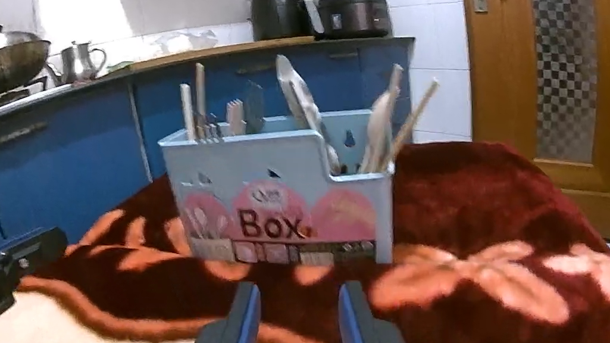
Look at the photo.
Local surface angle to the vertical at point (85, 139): 1°
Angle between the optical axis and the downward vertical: 71°
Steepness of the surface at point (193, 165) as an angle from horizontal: 89°
